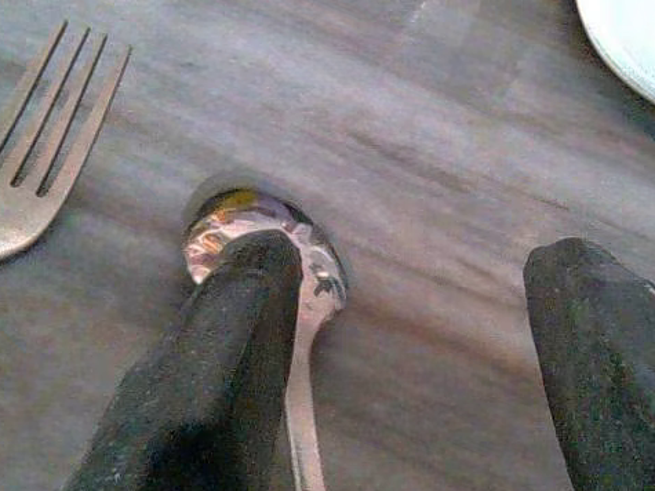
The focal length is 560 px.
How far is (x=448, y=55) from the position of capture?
0.904ft

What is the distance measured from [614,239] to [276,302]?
164 mm

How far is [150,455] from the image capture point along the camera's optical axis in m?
0.059

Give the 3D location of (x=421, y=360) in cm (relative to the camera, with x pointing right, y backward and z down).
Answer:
(2.4, -13.9, 2.9)

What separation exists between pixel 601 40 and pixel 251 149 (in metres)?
0.204

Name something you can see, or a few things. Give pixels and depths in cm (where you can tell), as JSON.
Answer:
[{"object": "fork", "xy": [18, 160], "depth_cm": 14.2}, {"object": "grey table", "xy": [371, 90], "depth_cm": 22.6}, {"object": "spoon", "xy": [286, 327]}]

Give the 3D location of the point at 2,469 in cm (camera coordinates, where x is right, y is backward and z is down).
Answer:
(-5.5, -9.7, 3.8)

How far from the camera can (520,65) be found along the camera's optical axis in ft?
0.974

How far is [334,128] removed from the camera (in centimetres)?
19.9

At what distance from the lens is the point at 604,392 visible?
2.65 inches

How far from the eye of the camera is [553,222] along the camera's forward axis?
0.657 feet

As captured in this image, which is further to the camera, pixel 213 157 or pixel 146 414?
pixel 213 157

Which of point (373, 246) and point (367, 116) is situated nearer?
point (373, 246)

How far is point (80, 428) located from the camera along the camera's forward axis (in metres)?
0.104

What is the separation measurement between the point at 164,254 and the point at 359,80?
12.7 cm

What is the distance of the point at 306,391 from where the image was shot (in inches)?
4.79

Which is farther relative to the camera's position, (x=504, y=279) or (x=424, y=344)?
(x=504, y=279)

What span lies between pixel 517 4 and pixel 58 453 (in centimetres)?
38.3
